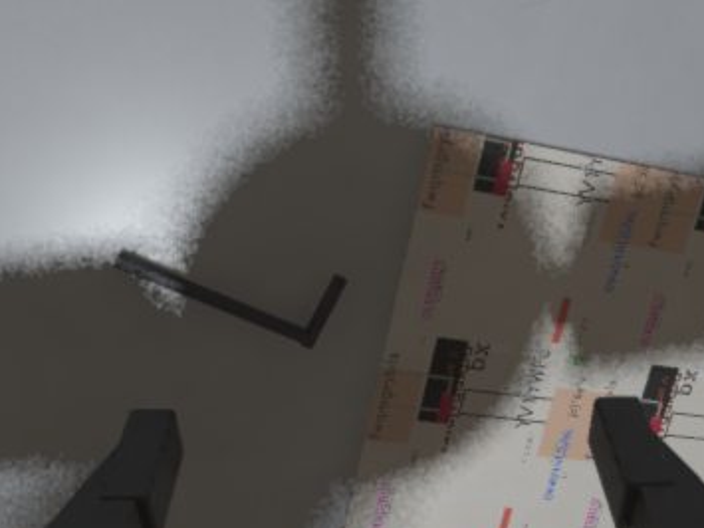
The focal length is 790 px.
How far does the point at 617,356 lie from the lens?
177mm

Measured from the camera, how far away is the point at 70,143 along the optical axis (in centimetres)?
14.6

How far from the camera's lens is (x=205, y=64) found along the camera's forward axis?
0.14 meters

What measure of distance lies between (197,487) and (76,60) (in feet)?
0.30

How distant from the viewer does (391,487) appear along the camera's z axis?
178 millimetres

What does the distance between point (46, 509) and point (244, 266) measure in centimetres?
6.6

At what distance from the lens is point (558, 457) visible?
7.19 inches

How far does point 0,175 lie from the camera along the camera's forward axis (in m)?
0.15

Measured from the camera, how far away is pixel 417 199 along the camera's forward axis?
6.29 inches

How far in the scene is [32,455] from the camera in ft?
0.54

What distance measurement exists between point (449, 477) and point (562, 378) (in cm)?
3.4

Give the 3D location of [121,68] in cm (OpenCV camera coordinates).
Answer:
(-4.2, -3.6, 14.3)

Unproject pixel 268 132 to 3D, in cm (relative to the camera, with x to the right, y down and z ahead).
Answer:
(-1.6, -2.5, 15.1)

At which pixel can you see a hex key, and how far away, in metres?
[236,306], 0.157 metres
